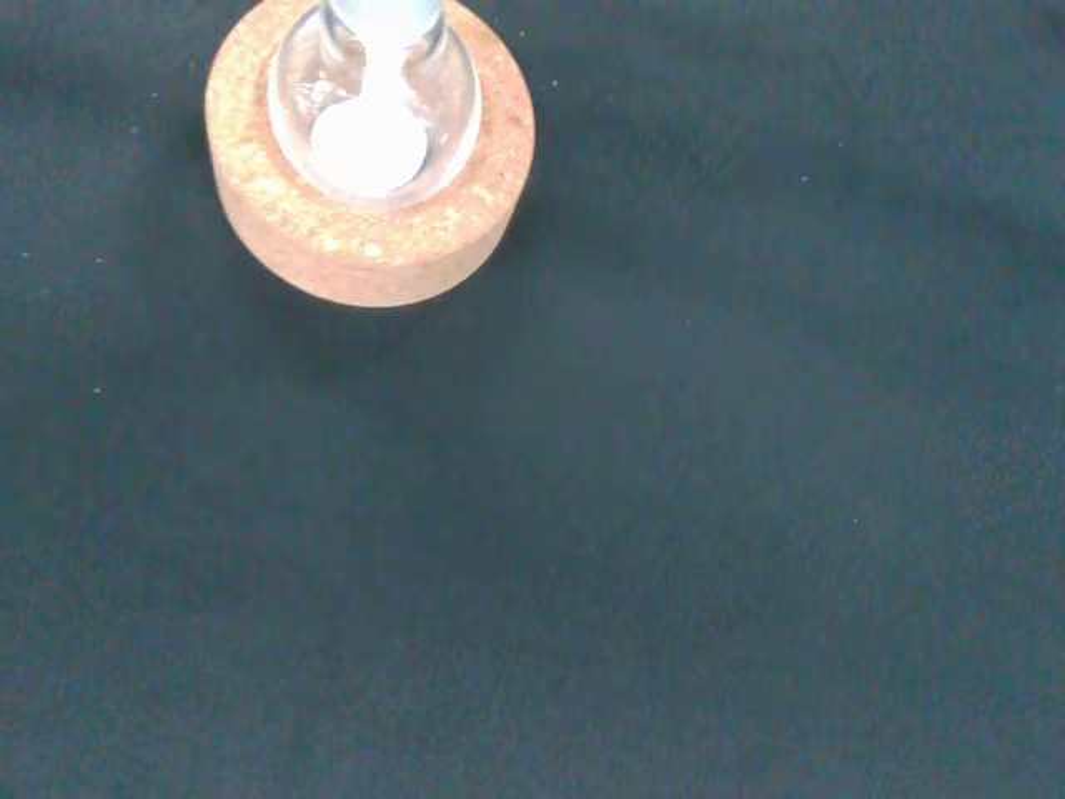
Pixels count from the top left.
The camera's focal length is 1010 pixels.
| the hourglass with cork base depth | 23.9 centimeters |
